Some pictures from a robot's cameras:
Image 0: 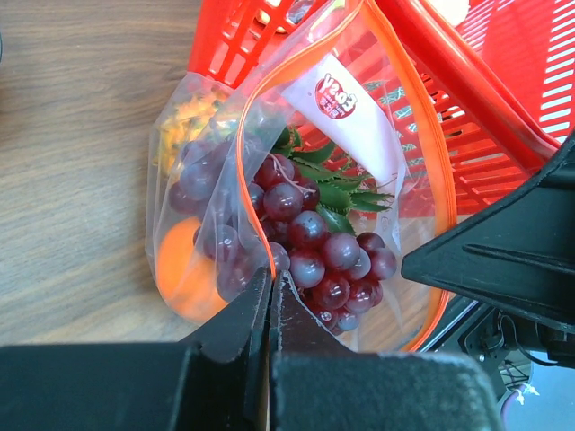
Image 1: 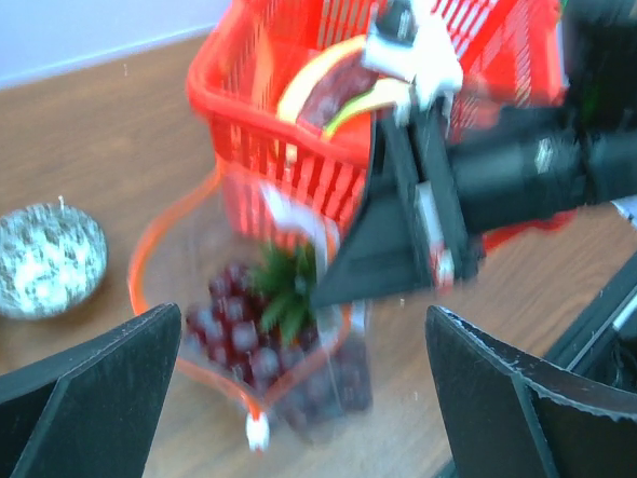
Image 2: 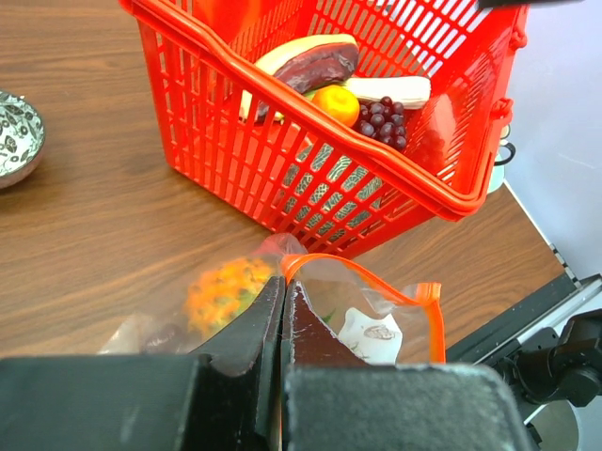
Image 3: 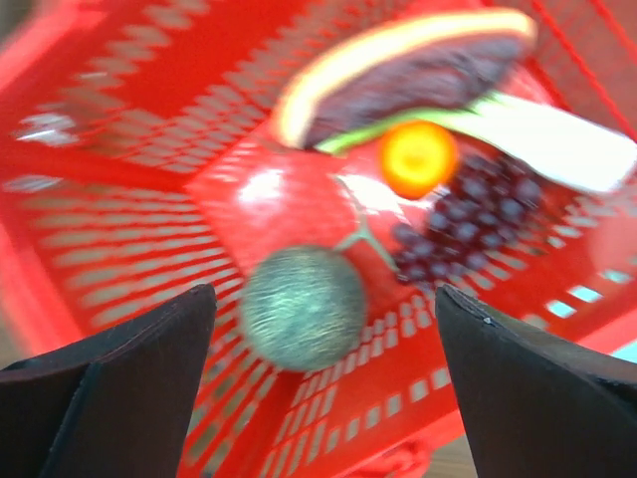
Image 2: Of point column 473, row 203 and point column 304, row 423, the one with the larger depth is point column 473, row 203.
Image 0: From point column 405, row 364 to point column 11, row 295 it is 12.2 inches.
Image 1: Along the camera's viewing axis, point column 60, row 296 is 17.1 inches out.
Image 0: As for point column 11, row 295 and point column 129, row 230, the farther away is point column 129, row 230.
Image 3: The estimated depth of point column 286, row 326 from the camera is 12.8 inches.
